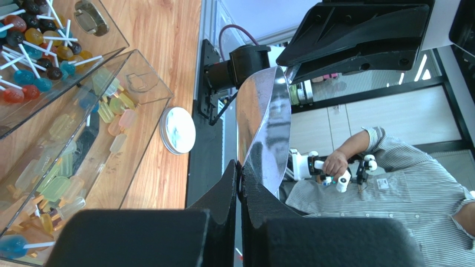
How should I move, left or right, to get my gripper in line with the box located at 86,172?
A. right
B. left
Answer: B.
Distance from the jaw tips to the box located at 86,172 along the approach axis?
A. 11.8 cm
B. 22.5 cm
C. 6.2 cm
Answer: C.
